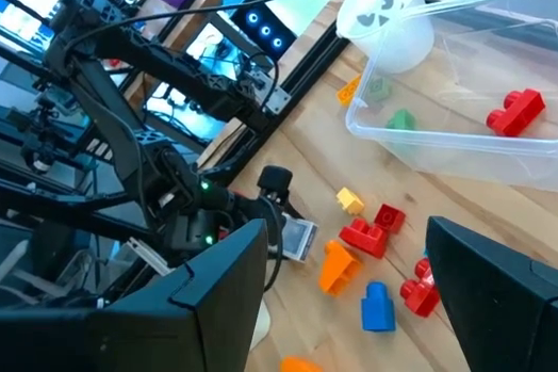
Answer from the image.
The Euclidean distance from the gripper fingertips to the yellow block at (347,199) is 42.5cm.
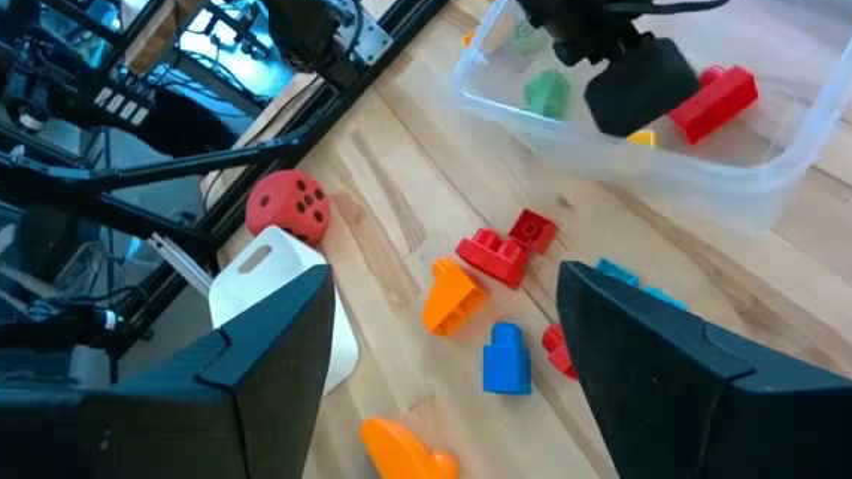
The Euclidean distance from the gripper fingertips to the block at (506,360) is 33.0cm.
